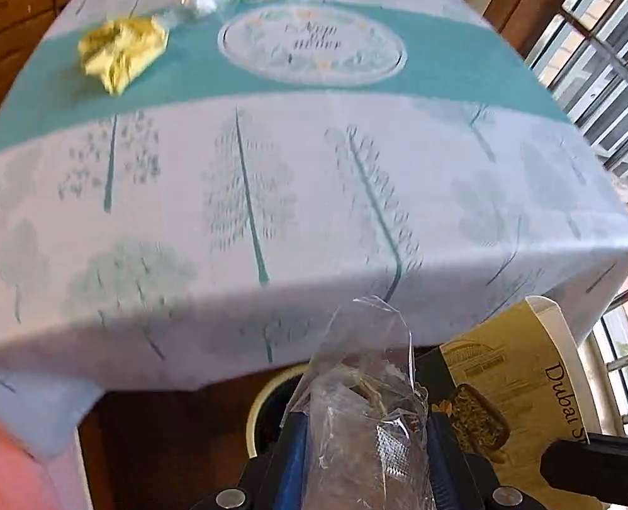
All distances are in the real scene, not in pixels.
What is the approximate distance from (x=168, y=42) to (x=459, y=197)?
13.67 inches

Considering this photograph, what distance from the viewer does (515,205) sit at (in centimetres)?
29.9

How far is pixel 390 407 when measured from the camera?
0.422ft

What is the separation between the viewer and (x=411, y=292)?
0.274 meters

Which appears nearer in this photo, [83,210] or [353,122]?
[83,210]

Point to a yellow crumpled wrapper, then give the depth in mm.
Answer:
[120, 51], 295 mm

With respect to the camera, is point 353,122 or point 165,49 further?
point 165,49

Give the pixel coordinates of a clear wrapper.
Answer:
[199,0]

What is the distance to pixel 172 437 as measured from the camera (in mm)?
753

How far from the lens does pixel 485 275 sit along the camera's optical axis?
0.281 meters

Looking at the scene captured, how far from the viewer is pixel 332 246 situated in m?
0.250

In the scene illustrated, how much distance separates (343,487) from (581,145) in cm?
47.1

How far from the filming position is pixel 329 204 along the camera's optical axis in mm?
267

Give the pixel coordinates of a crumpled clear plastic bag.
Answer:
(359, 504)

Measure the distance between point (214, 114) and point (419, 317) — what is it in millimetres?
245

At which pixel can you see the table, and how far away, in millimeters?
[287, 202], 264 millimeters

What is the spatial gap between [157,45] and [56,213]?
0.622ft

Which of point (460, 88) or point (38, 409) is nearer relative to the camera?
point (38, 409)

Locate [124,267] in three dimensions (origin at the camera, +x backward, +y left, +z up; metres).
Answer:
(-0.226, 0.120, -0.003)

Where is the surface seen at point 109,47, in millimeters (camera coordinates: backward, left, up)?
(-287, 193, 201)

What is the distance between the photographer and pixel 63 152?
0.895 feet
